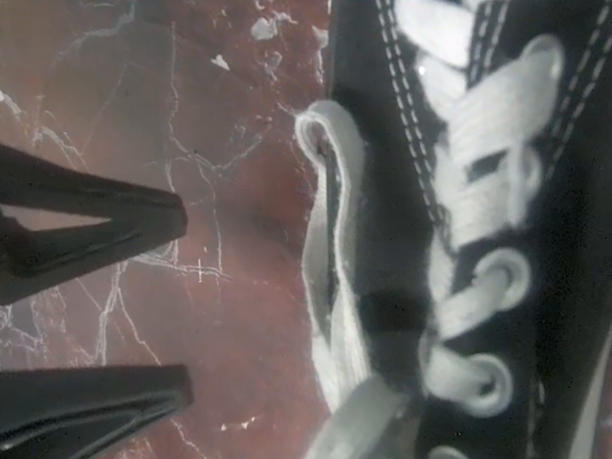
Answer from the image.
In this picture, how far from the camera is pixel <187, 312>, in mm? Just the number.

256

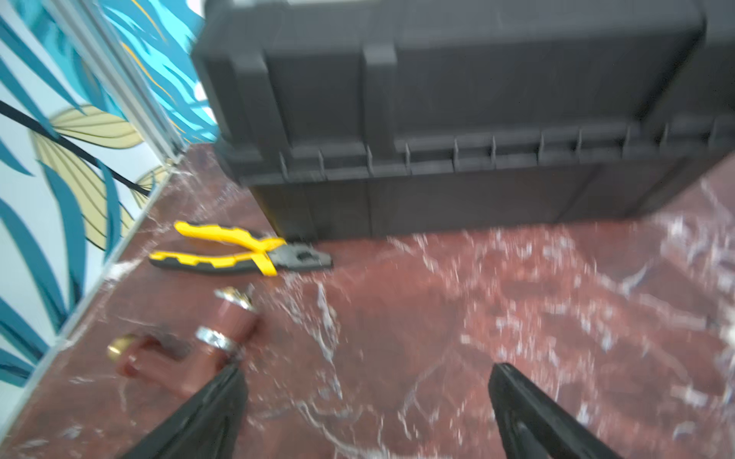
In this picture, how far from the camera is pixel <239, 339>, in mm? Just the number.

194

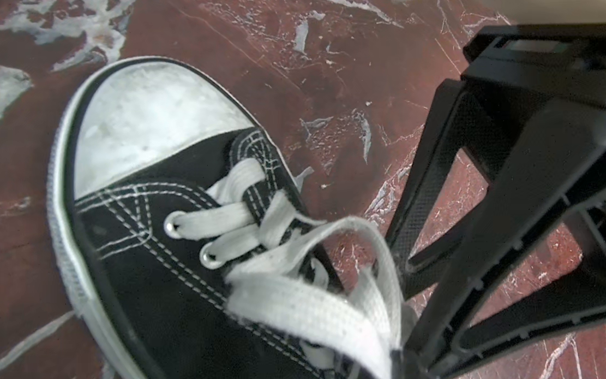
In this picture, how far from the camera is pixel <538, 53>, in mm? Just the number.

98

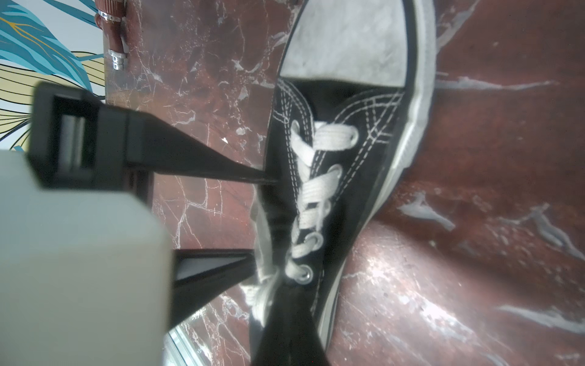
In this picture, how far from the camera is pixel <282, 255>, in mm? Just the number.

117

